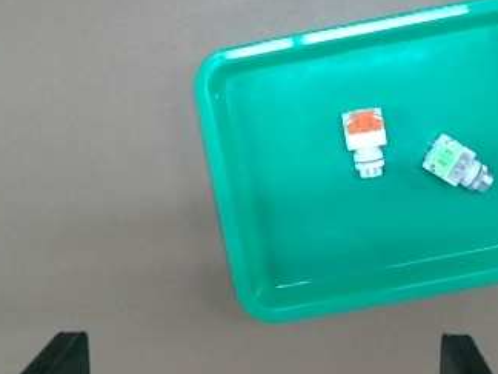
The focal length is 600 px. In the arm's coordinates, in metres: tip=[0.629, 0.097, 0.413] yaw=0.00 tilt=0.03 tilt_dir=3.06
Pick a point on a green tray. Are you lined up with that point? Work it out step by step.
Green tray: pixel (271, 263)
Spot straight below the gripper: (308, 148)
Gap right in the image ≈ -0.040 m
Gap up in the image ≈ -0.114 m
Image right, in the arm's axes = (cos(yaw), sin(yaw)) = (cos(0.00), sin(0.00)) = (1.000, 0.000)
Image up, in the arm's axes = (-sin(yaw), cos(yaw)) = (0.000, 1.000)
Move = gap right × image right + gap up × image up = -0.040 × (1.000, 0.000) + (-0.114) × (0.000, 1.000) = (-0.040, -0.114) m
New position = tip + move = (0.629, 0.097) + (-0.040, -0.114) = (0.589, -0.017) m
Distance to move = √((-0.040)² + (-0.114)²) = 0.121 m
Lined up (within 0.02 m)? 0.121 ≥ 0.02, so no
